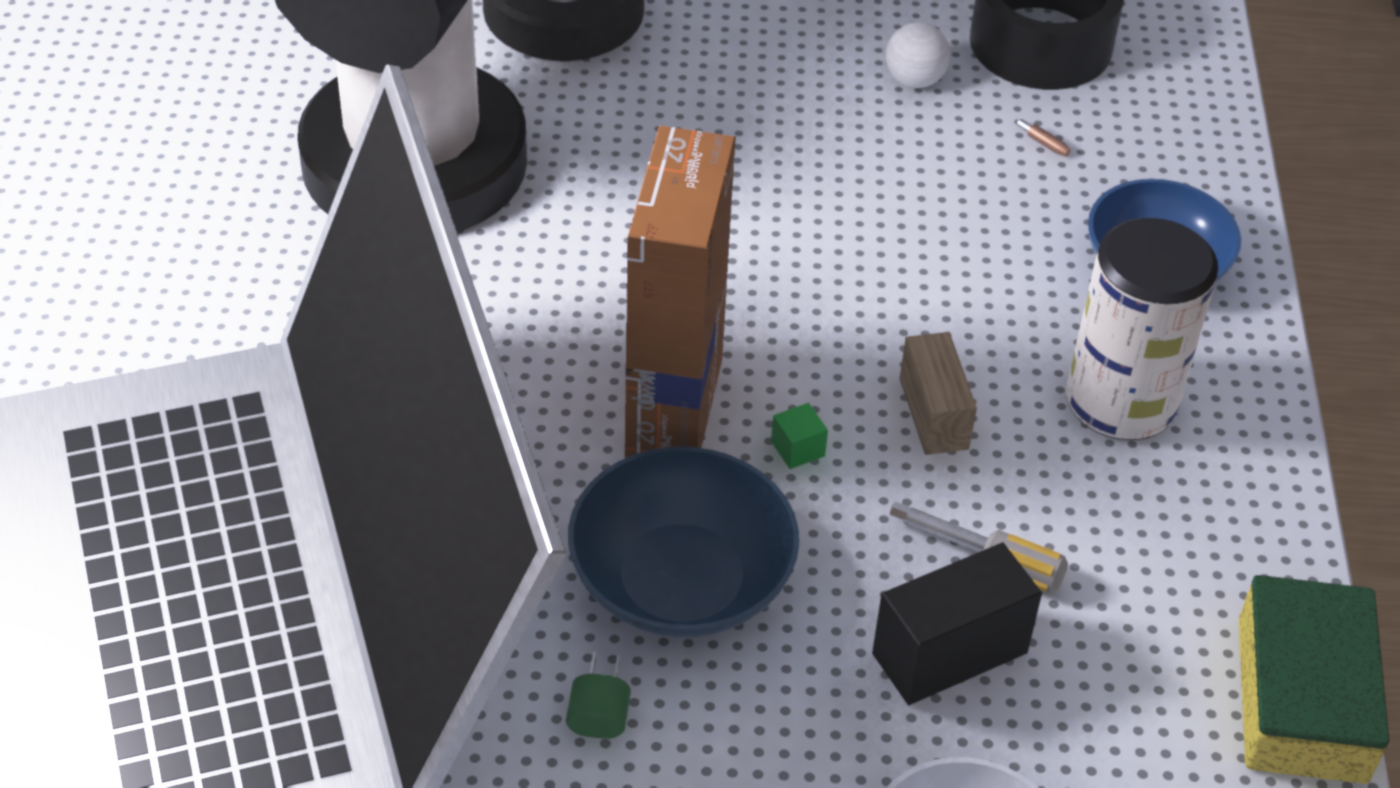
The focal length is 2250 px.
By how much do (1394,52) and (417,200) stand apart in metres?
1.865

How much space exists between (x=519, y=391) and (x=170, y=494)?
0.209 metres

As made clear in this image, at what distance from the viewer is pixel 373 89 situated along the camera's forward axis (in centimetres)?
134.0

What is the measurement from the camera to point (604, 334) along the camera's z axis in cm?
134.5

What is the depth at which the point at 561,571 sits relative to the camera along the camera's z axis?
122.6 cm

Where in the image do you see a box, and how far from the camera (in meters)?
(955, 623), 1.143 meters

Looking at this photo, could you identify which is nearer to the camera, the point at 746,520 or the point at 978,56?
the point at 746,520

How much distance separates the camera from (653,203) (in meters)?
1.165

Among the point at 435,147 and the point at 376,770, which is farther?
the point at 435,147

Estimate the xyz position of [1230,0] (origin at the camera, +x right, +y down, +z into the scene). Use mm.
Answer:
(372, -276, 1578)

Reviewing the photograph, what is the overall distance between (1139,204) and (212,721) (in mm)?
657

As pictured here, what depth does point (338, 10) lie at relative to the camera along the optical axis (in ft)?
4.193

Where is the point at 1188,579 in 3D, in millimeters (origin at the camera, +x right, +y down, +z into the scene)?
(269, 102, 1237)

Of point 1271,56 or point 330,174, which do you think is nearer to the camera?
point 330,174

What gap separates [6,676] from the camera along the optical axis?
1.155 meters

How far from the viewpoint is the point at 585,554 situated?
120.8 cm

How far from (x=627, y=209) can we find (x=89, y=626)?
0.435 meters

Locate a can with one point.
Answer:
(1140, 327)

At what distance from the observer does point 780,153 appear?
1.457m
